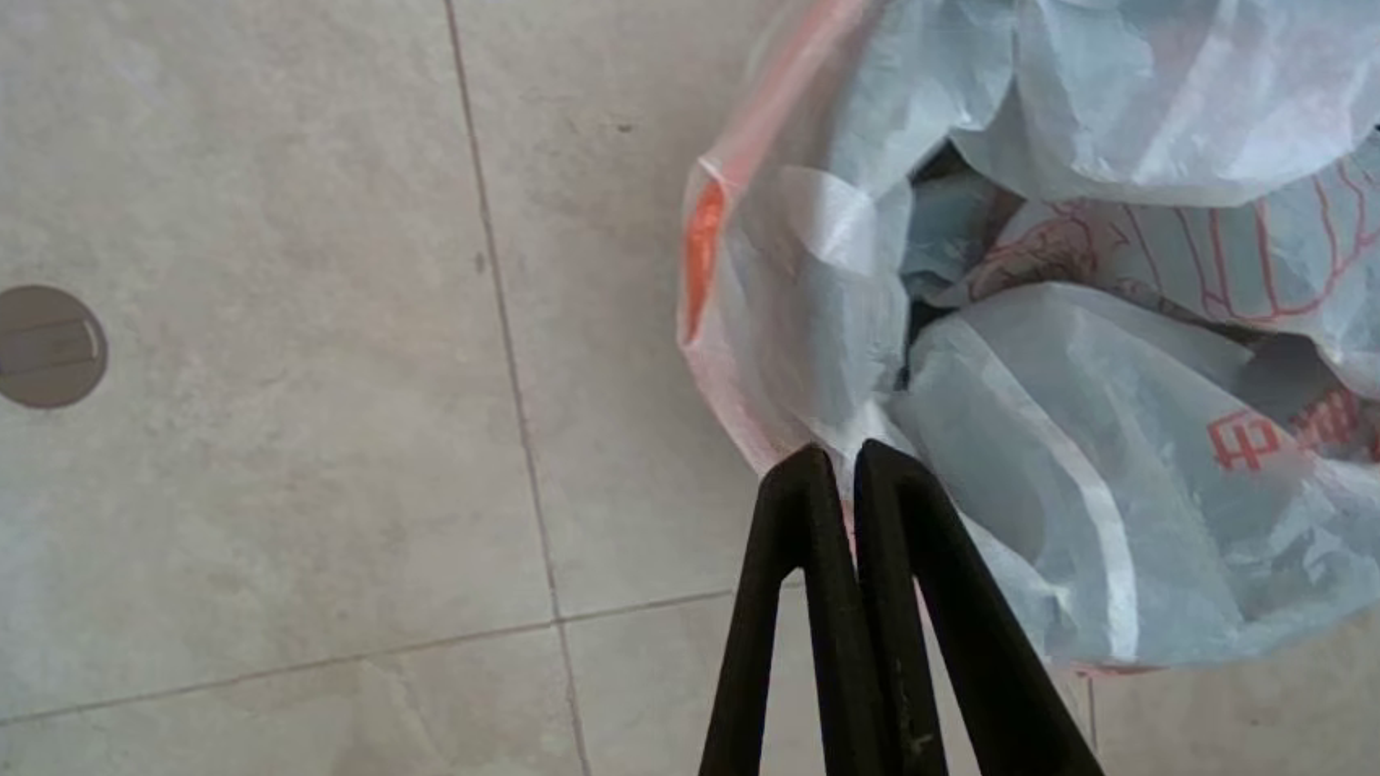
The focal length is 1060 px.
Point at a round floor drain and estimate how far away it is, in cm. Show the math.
Location: (38, 348)
Edges: (39, 284), (39, 409)
Size in the image = 409 - 284 = 125 px
Real size ≈ 6.1 cm
Depth = focal length · real size / size in the image = 1060 · 6.1 / 125 = 51.7 cm
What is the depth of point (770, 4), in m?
0.546
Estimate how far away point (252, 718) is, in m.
0.566
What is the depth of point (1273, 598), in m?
0.339
